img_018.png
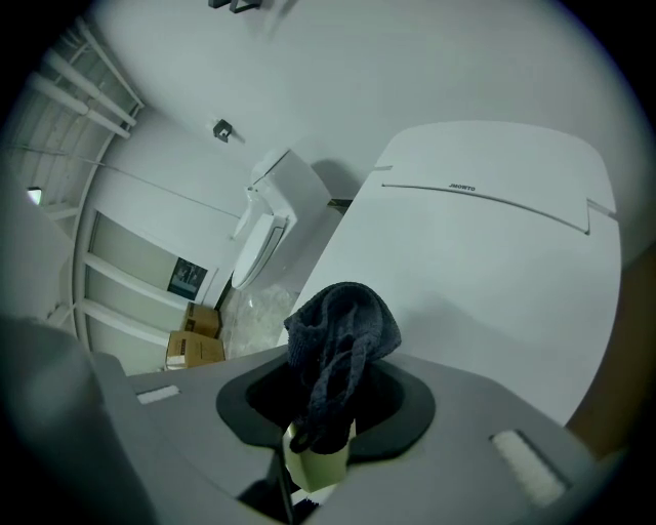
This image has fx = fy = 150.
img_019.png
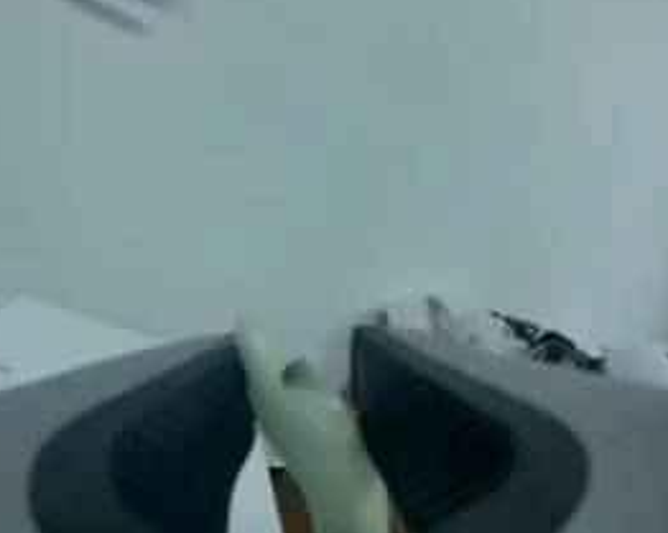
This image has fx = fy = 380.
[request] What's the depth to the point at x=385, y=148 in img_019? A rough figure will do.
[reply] 28 inches.
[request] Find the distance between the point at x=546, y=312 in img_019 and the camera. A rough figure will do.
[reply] 47 inches.
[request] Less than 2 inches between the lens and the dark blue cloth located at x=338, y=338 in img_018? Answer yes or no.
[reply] No.
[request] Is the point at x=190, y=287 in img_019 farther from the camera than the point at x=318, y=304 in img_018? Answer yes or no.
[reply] Yes.
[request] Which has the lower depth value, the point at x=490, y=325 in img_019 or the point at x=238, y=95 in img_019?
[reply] The point at x=238, y=95 in img_019.
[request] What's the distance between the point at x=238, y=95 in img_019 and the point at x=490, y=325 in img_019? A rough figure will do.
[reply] 30 inches.
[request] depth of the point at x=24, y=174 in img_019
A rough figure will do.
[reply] 20 inches.
